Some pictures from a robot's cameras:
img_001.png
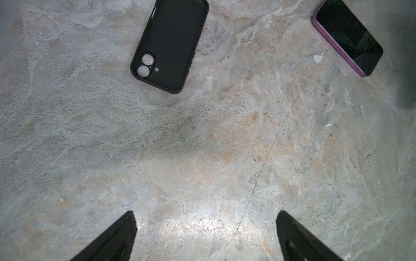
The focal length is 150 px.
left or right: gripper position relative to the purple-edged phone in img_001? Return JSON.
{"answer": "left"}

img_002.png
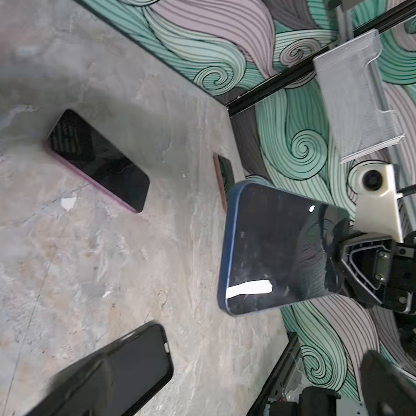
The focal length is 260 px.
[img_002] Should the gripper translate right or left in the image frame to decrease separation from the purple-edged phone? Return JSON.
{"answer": "left"}

